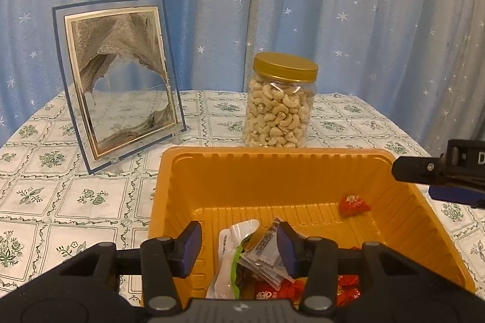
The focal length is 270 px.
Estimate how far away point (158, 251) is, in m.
0.089
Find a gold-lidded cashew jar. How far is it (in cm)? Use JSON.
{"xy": [281, 89], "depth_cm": 34.0}
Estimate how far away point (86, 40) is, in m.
0.260
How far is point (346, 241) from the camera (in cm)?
26.7
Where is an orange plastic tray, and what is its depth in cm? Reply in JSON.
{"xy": [216, 187], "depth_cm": 28.2}
